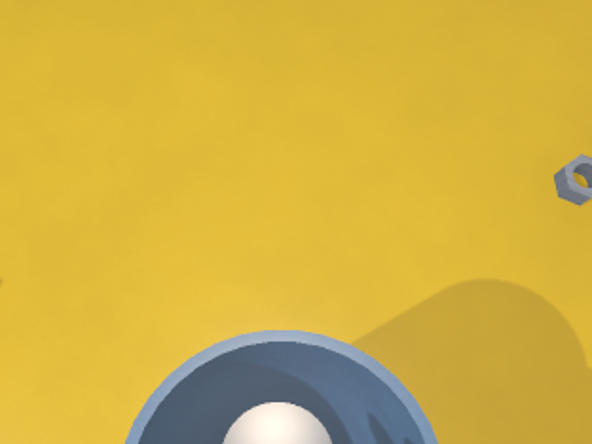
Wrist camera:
Q: Please determine how far apart the surface at <300, 298> and the nut at pixel <589, 173> are.
(1) 7.4 centimeters
(2) 15.2 centimeters
(3) 31.0 centimeters
A: 2
Q: Tell me the distance between the surface at <363, 334> and the surface at <183, 194>.
(1) 10.8 centimeters
(2) 22.3 centimeters
A: 1
Q: What's the depth of the surface at <300, 298> in this frame?
(1) 53.5 centimeters
(2) 24.6 centimeters
A: 2
Q: what depth is the nut at pixel <589, 173> at
(1) 43.4 centimeters
(2) 27.0 centimeters
A: 2
Q: Say the depth of the surface at <183, 194>.
(1) 26.2 centimeters
(2) 12.1 centimeters
(3) 8.2 centimeters
(4) 17.8 centimeters
A: 1
Q: Looking at this photo, what's the depth of the surface at <363, 334>?
(1) 38.0 centimeters
(2) 24.1 centimeters
(3) 59.9 centimeters
(4) 94.5 centimeters
A: 2
Q: Along the viewing direction, how far away is the surface at <16, 240>?
(1) 12.7 centimeters
(2) 49.2 centimeters
(3) 96.9 centimeters
(4) 25.0 centimeters
A: 4
